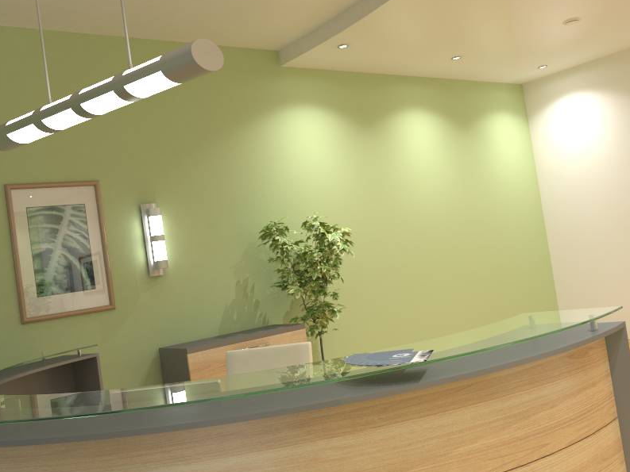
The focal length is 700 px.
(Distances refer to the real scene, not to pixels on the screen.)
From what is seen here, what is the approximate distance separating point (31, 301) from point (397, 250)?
12.3ft

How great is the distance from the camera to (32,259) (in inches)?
197

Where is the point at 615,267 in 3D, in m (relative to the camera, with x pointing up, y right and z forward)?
(-0.37, 3.54, 8.40)

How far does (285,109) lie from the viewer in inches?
261

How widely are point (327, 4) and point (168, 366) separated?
3.12 metres

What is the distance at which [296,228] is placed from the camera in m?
6.54

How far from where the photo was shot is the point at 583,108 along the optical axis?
27.9 feet

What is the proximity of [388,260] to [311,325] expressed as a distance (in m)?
1.48

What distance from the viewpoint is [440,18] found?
5954 millimetres

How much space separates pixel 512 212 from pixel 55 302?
5635 millimetres

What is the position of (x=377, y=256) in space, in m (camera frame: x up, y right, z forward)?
(-0.21, 0.63, 7.15)

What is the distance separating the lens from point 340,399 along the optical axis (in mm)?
2010

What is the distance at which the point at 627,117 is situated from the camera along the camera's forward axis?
813cm

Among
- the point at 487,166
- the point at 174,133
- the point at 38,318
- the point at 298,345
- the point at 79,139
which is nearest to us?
the point at 298,345

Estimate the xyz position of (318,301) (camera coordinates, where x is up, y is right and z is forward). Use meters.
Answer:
(-0.56, 0.03, 6.06)

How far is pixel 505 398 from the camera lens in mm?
2284

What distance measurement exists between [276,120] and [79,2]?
85.9 inches

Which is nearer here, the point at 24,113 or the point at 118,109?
the point at 24,113

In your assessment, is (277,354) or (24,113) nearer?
(277,354)

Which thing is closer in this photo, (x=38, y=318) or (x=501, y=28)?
(x=38, y=318)

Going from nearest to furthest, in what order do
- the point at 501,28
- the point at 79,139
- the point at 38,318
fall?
1. the point at 38,318
2. the point at 79,139
3. the point at 501,28

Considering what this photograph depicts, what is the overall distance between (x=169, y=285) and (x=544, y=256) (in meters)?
5.25

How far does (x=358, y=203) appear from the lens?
23.2 feet
